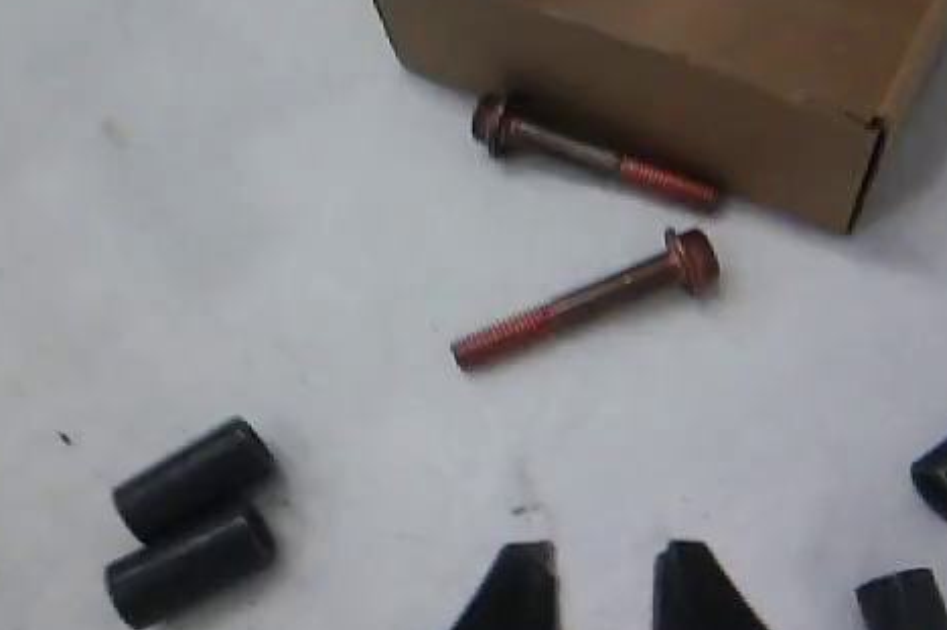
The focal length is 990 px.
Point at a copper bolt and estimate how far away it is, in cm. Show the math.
Position in the image: (690, 264)
Edges: (488, 364), (711, 247)
Size in pixels = √((711 - 488)² + (364 - 247)²) = 252 px
Actual size ≈ 6.7 cm
Distance from the camera = focal length · actual size / size in pixels = 990 · 6.7 / 252 = 26.3 cm
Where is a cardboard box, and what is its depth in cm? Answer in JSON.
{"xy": [757, 47], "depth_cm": 30.8}
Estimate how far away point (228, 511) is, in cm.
23.7
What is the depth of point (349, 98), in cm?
30.7
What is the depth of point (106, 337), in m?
0.272
